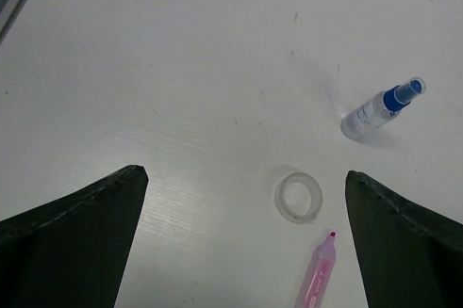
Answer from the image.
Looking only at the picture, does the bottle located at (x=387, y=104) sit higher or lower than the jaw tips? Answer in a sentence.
The bottle located at (x=387, y=104) is higher in the picture.

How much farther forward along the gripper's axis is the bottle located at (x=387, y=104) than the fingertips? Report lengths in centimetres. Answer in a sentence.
In the pointing direction, the distance still to close between the jaws and the bottle located at (x=387, y=104) is 17.4 cm.

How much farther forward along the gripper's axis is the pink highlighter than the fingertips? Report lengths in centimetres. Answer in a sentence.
In the pointing direction, the distance still to close between the jaws and the pink highlighter is 4.1 cm.

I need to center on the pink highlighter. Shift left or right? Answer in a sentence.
Aligning the TCP with the pink highlighter requires a shift to the right.

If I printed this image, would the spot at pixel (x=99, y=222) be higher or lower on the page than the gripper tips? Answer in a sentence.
The spot at pixel (x=99, y=222) is lower in the image.

